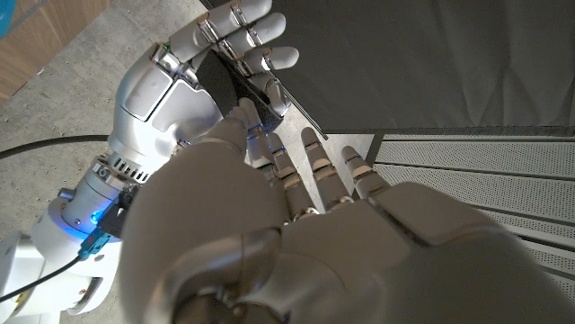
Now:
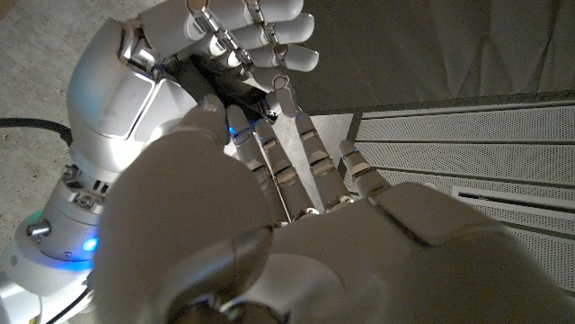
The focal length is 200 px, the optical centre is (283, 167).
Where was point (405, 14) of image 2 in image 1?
[422, 44]
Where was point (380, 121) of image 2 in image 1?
[400, 144]
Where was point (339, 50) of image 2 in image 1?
[357, 74]
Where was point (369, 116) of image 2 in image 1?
[390, 138]
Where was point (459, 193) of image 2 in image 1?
hidden
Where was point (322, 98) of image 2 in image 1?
[340, 118]
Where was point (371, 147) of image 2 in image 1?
[389, 169]
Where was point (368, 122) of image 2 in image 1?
[388, 144]
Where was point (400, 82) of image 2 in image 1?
[418, 107]
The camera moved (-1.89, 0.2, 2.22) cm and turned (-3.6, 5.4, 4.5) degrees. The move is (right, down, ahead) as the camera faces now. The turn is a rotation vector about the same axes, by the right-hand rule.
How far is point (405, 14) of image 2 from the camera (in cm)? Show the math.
Match in image 1: (422, 44)
Lens distortion: small, but non-square pixels can throw off triangulation
Depth ≈ 45.1 cm
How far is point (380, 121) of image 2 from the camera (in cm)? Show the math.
Match in image 1: (400, 144)
Lens distortion: small
Without the rotation = (400, 144) rotated by (3.6, -5.4, -4.5) degrees = (374, 125)
Parallax in x = 374 - 380 = -6 px, too small to triangulate
Depth ≈ 150.3 cm
